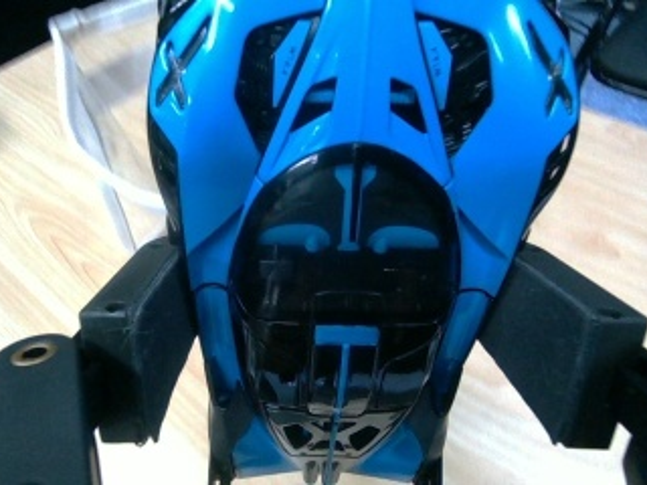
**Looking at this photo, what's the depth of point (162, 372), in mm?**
76 millimetres or so.

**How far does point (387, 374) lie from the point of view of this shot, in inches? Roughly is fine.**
Its depth is about 3 inches.

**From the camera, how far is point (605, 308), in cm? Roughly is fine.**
I'd estimate 7 centimetres.

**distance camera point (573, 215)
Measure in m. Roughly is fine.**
Close to 0.42 metres.

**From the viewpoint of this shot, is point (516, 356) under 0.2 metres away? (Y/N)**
Y

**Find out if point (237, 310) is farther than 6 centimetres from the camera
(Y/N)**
Y

